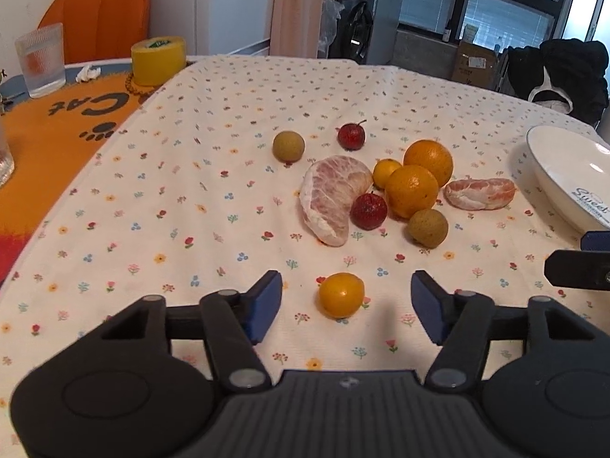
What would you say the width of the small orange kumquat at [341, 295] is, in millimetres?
about 26 millimetres
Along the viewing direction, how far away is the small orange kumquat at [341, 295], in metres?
about 0.176 metres
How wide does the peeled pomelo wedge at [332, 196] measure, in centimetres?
about 3.9 centimetres
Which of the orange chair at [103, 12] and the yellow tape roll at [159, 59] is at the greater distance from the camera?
the orange chair
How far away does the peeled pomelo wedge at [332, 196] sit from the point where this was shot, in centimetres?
about 24.0 centimetres
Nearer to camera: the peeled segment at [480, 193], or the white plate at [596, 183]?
the peeled segment
